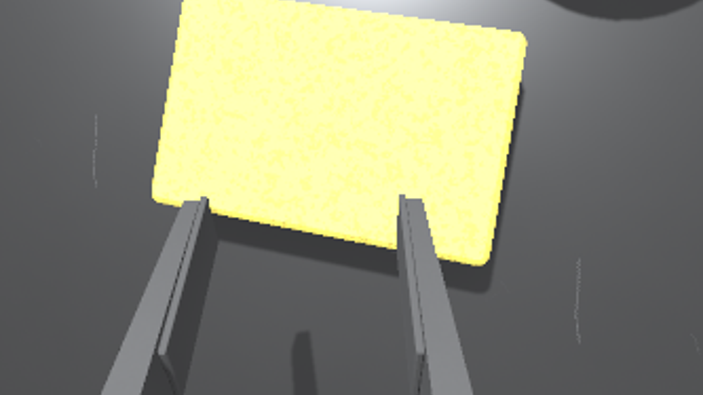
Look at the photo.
Question: Would you say the sponge is less than 2.5 cm from the gripper's fingertips? Answer yes or no.
Answer: No

Question: find the forward offset of point (687, 307) from the fingertips along the tool axis
Give it in cm. Tell me briefly.
Answer: About 2.5 cm.

Question: what's the side-to-side gap from the fingers to point (687, 307)
Give it in cm. Tell me briefly.
Answer: 12.2 cm to the right, more or less.

Question: how far till the fingertips are even with point (687, 381)
Give it in cm. Tell me briefly.
Answer: Roughly 0.9 cm ahead of the tips.

Question: left/right distance from the fingertips to point (687, 381)
Give it in cm. Answer in a sentence.
Answer: It's 12.2 cm to the right.

